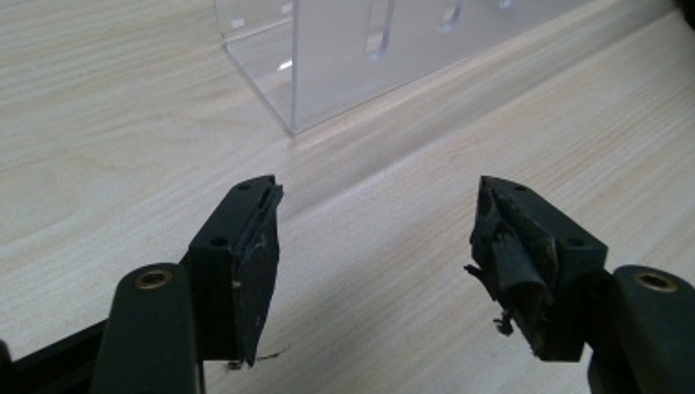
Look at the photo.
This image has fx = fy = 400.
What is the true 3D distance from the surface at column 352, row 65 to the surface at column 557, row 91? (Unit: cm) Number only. 12.5
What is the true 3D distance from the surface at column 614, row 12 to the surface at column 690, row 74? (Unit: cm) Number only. 6.2
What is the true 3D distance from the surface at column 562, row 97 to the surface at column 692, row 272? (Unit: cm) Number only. 10.0
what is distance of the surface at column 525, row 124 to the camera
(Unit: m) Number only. 0.199
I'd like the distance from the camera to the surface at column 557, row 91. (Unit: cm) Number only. 21.4
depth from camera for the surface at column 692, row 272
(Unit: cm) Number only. 16.9
